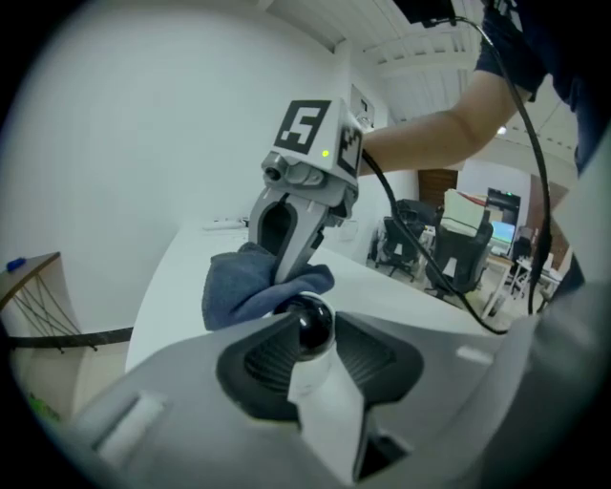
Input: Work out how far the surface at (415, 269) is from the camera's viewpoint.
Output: 186.3 cm.
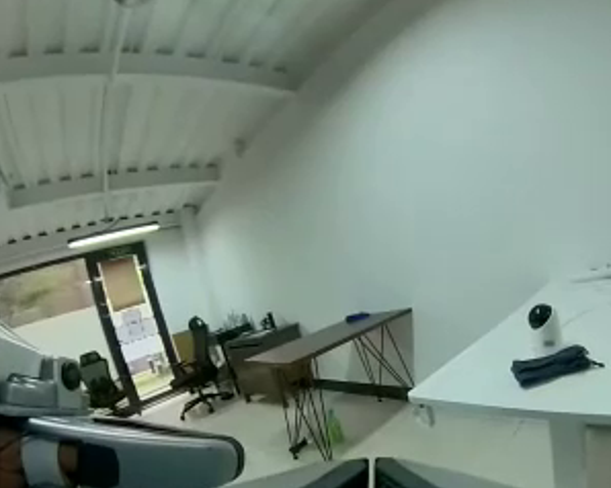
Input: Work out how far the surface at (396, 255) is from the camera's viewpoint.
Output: 194.4 cm.
